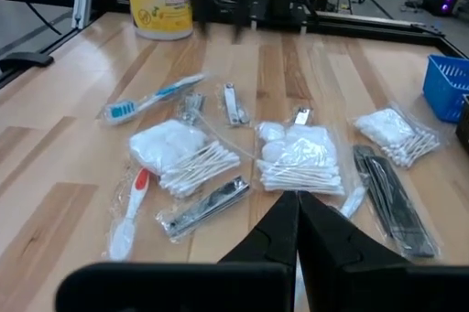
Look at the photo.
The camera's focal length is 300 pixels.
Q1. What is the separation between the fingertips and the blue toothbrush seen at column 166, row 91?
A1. 32.7 centimeters, roughly.

